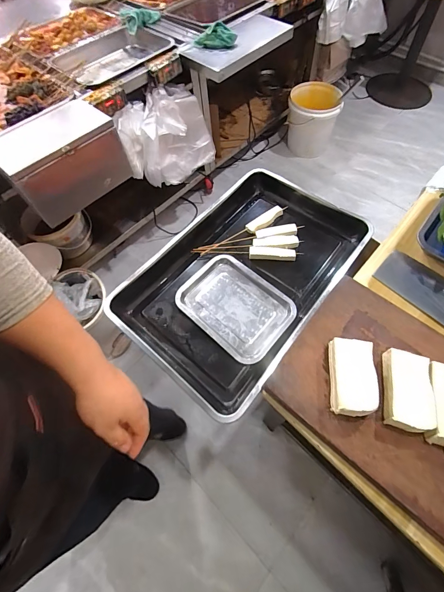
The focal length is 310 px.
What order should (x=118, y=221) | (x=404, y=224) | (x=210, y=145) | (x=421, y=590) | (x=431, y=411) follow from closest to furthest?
(x=431, y=411), (x=404, y=224), (x=421, y=590), (x=210, y=145), (x=118, y=221)

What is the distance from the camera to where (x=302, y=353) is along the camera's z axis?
0.62 metres

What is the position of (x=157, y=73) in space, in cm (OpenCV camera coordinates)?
(-22.9, -79.8, 101.8)

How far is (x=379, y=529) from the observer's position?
1.12 metres

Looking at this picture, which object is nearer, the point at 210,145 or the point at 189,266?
the point at 189,266

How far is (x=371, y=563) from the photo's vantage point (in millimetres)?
1102

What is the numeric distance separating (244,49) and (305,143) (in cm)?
96.6

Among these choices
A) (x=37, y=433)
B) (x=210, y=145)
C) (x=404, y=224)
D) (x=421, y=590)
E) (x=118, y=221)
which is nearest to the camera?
(x=37, y=433)

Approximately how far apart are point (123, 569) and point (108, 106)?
4.913 feet

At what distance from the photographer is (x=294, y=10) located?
125.6 cm

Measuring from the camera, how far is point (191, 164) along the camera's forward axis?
135.9 cm

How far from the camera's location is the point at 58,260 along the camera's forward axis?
116.0 cm

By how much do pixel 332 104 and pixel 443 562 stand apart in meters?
1.91

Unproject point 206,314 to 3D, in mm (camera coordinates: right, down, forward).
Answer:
(-36, 38, 778)

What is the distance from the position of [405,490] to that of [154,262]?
657 mm

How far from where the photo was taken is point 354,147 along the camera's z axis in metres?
1.91

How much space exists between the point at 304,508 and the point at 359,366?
88.1 cm

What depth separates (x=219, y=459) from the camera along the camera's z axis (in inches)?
49.70

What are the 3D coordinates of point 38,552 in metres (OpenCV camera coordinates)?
(-0.310, 0.428, 0.622)

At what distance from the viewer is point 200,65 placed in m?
1.06

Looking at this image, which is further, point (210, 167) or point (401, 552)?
point (210, 167)

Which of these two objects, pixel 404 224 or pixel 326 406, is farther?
pixel 404 224

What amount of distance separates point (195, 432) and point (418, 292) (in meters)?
0.98
